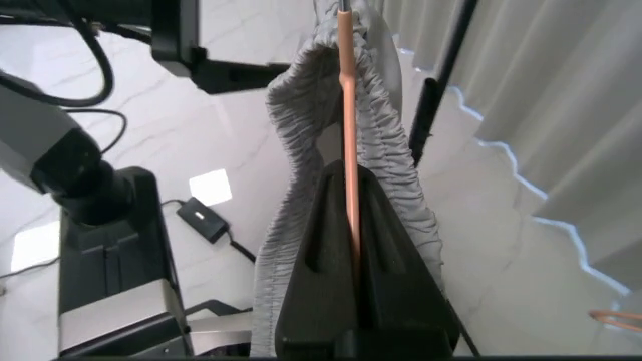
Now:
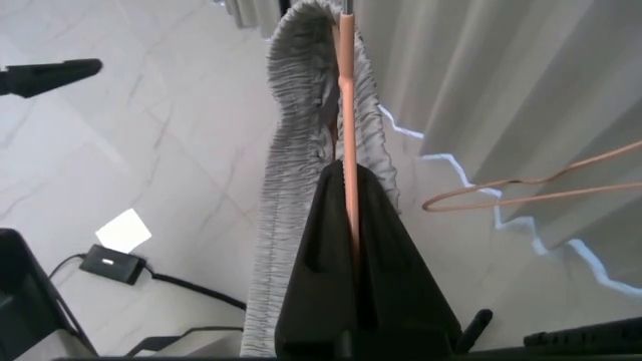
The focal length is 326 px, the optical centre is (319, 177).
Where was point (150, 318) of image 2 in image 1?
[218, 279]
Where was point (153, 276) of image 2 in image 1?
[231, 242]
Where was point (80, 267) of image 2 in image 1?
[177, 211]
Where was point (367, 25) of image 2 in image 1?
[519, 60]
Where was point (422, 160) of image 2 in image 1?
[533, 221]
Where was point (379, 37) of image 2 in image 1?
[529, 76]
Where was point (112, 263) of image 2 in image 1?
[202, 218]
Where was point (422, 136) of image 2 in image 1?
[542, 195]
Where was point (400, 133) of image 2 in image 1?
[516, 184]
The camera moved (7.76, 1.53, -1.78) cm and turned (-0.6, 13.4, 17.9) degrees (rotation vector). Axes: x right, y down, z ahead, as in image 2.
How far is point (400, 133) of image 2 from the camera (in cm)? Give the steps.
Same point in image 1: (516, 184)
Lens distortion: small
Without the rotation = (516, 184) rotated by (0.6, -13.4, -17.9) degrees = (418, 136)
Disparity in x = 418 − 400 = 18 px
Pixels from centre = 418 − 319 = 99 px
Depth = (focal length × move right − pixels from centre × move ahead) / disparity = (326 × 7.76 − 99 × (-1.78)) / 18 = (2529.76 − (-176.22)) / 18 = 2705.98 / 18 = 150.3 cm
